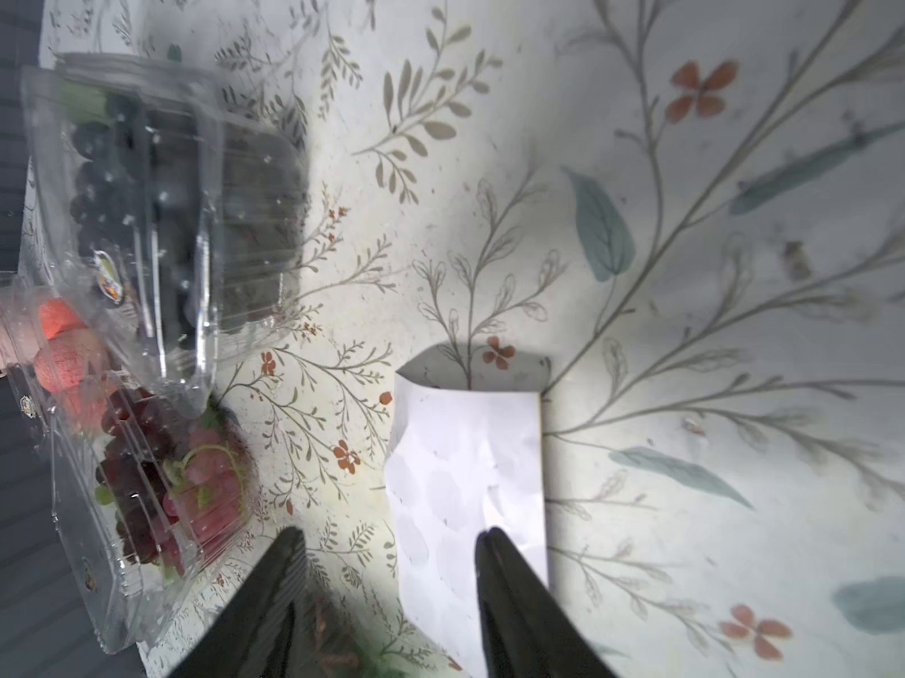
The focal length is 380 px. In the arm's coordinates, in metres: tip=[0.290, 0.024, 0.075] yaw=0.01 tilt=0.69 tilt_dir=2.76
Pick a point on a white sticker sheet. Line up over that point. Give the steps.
White sticker sheet: at (463, 469)
Where the gripper would land: (492, 453)
Error right in the picture ≈ -0.011 m
Error up in the picture ≈ -0.010 m
Picture right, in the arm's axes = (cos(yaw), sin(yaw)) = (cos(0.01), sin(0.01)) = (1.000, 0.010)
Picture up, in the arm's axes = (-sin(yaw), cos(yaw)) = (-0.010, 1.000)
Move = error right * picture right + error up * picture up = -0.011 * (1.000, 0.010) + (-0.010) * (-0.010, 1.000) = (-0.011, -0.010) m
New position = tip + move = (0.290, 0.024) + (-0.011, -0.010) = (0.279, 0.014) m
Length of the move = sqrt((-0.011)^2 + (-0.010)^2) = 0.015 m
Lined up before moving (within 0.02 m)? 0.015 < 0.02, so yes
